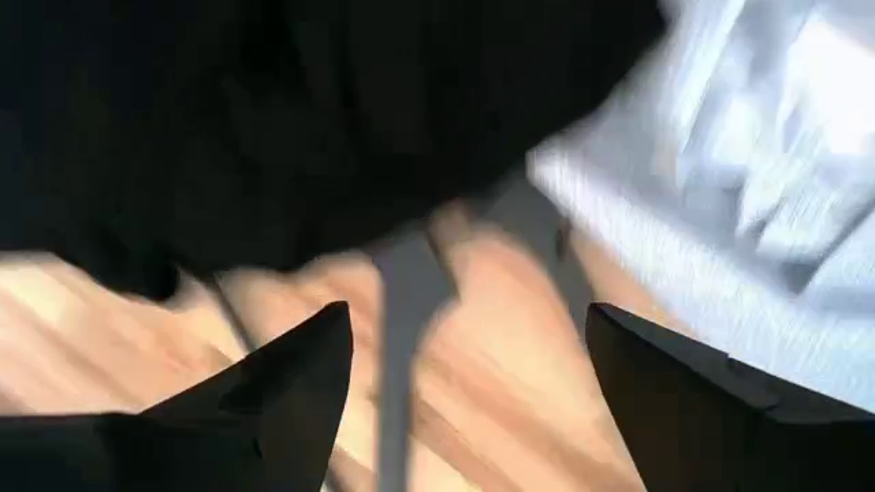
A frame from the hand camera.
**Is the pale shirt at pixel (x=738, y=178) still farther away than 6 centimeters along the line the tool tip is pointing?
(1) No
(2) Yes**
(2) Yes

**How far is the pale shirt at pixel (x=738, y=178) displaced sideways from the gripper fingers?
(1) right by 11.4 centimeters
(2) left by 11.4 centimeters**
(1) right by 11.4 centimeters

